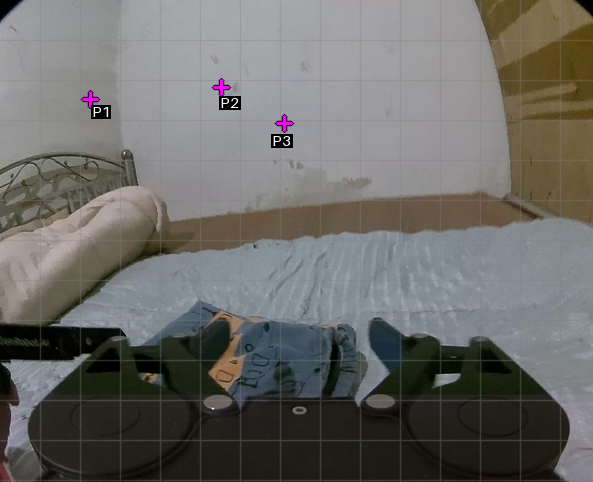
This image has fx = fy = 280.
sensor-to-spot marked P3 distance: 1.3 m
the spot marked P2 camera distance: 1.3 m
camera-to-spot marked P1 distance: 1.3 m
